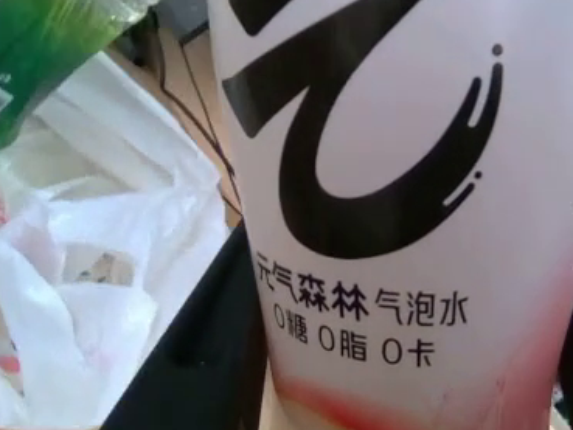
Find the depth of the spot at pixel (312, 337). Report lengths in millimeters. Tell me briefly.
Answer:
Around 78 millimetres.
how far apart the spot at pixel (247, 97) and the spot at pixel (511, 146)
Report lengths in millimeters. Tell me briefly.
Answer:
Best guess: 34 millimetres.
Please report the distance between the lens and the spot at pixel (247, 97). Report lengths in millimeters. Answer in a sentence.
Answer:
It's about 68 millimetres away.
